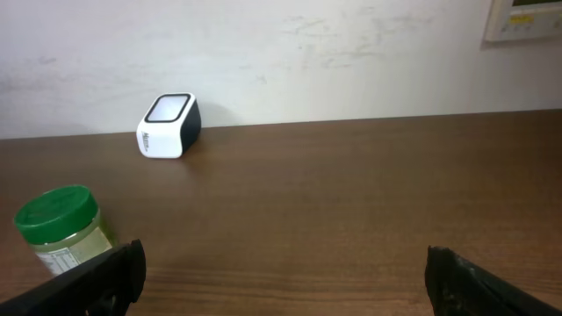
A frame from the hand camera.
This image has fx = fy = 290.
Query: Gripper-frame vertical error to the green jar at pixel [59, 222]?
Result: Move 95 millimeters down.
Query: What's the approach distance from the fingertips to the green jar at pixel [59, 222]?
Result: Roughly 142 millimeters ahead of the tips.
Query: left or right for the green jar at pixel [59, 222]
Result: Left, that's it.
